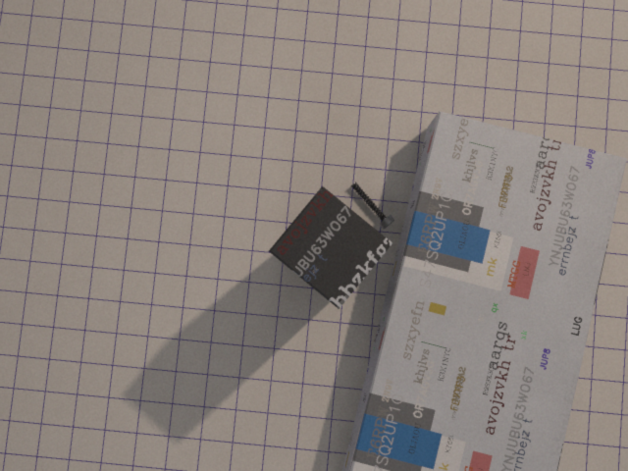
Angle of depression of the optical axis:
86 deg
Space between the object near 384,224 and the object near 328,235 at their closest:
1.5 cm
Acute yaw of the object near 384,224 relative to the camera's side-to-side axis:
49 deg
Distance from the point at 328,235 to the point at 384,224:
9.9 cm
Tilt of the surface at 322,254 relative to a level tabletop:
0 deg
